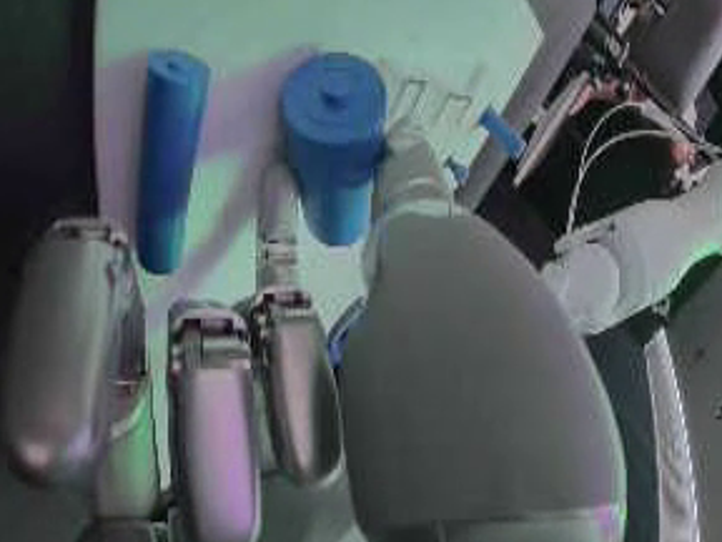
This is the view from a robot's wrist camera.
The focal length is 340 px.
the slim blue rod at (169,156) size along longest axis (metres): 0.051
